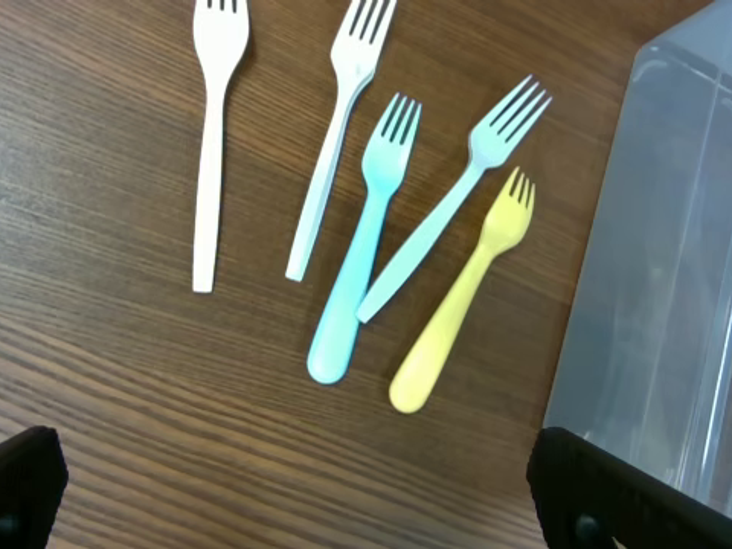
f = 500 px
Operator: Is the white handle @ [211, 160] right of the gripper or left of it?
Robot: left
Operator: How far are the pincers' tips from the white fork @ [220, 31] (cm)?
Robot: 22.1 cm
Operator: How far must the end effector move forward until its tips are level with the white handle @ [211, 160] (cm)?
Robot: 17.7 cm
Operator: How much up or down, in gripper terms, separates the jaws' aim from the white handle @ [211, 160] (cm)?
Robot: up: 1.4 cm
